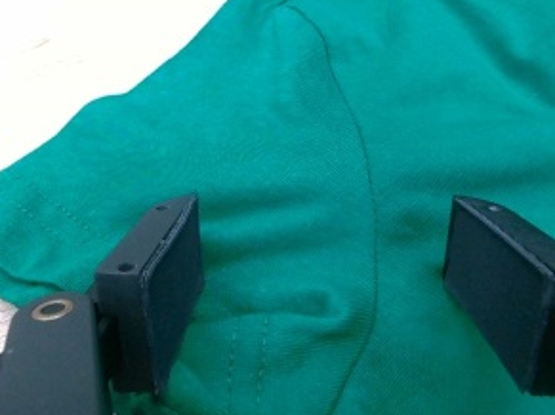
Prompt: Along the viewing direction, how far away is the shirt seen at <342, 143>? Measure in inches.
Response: 4.5

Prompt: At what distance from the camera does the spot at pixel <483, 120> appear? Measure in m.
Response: 0.118

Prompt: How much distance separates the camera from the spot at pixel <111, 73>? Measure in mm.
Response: 146

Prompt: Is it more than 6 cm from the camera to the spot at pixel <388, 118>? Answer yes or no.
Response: Yes.

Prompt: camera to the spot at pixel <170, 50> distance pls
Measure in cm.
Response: 15.0

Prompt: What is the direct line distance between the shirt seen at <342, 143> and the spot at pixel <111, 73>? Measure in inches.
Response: 3.5

